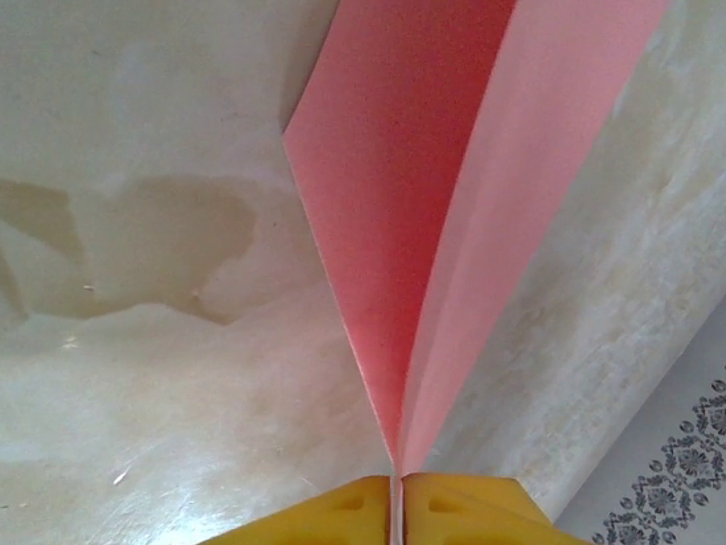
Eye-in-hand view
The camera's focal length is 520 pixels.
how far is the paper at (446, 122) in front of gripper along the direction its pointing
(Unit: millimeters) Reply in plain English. Looking down the gripper's axis, the fingertips are behind the paper at (446, 122) by 18 millimeters.
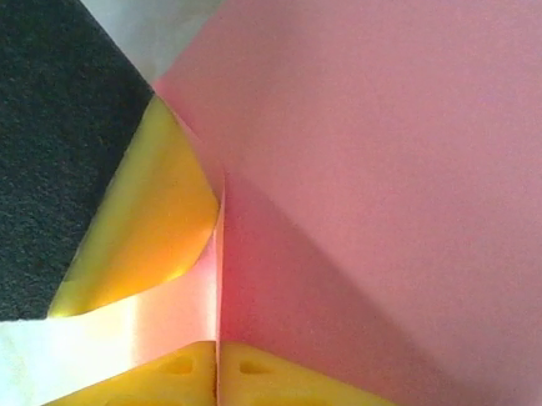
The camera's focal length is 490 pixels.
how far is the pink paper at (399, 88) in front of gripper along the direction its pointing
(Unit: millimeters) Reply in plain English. Looking down the gripper's axis, the fingertips are behind the pink paper at (399, 88) by 21 millimeters.
